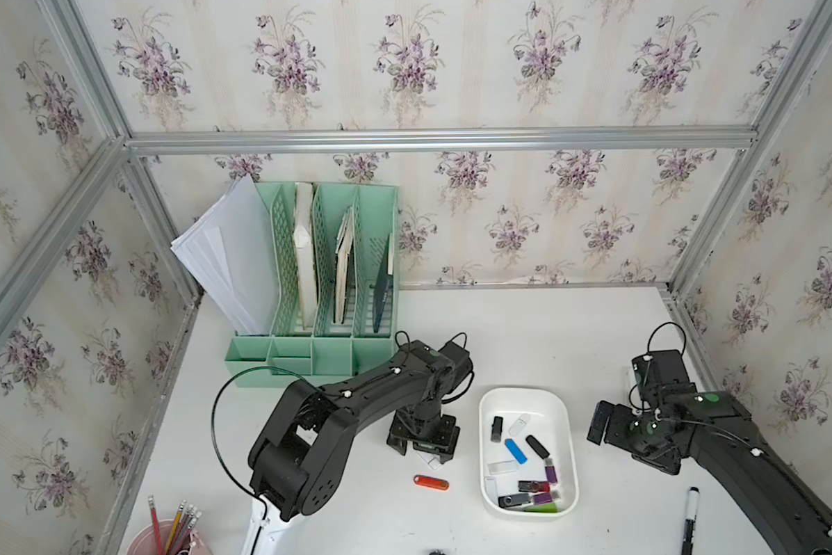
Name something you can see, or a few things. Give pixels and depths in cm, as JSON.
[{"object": "beige notebook in organizer", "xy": [343, 277], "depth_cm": 104.4}, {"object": "white book in organizer", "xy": [303, 236], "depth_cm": 94.1}, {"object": "white paper stack", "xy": [229, 249], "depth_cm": 96.5}]
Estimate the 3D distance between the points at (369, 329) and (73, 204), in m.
0.586
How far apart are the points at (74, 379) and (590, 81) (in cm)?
104.8
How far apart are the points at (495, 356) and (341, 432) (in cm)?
62.2
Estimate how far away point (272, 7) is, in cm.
82.2
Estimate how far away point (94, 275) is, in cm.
90.8
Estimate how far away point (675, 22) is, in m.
0.851
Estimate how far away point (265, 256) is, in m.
1.068
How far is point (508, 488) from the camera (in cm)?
90.8
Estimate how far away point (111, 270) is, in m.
0.955
